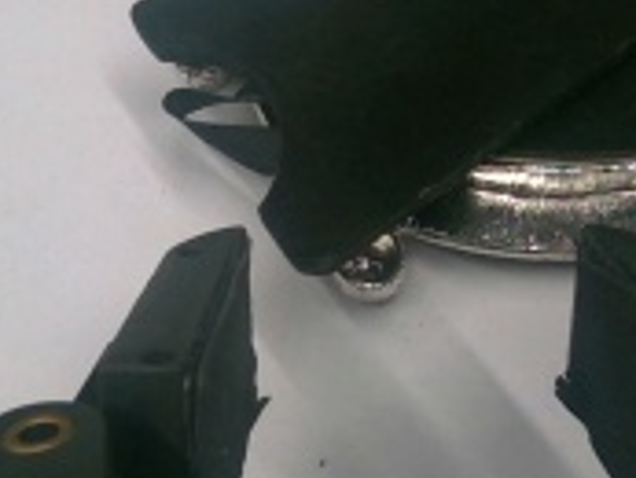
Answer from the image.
The depth of the spot at (579, 465) is 0.12 m.
The range from the camera to the black stand located at (487, 1) is 0.14 m.
From the camera's viewpoint, the farther of the spot at (226, 314) and the spot at (306, 170) is the spot at (306, 170).
The actual distance between the spot at (413, 439) and the black stand located at (487, 1) is close to 0.08 m.
Between the spot at (170, 27) and the spot at (413, 439), the one lying at greater depth is the spot at (170, 27).
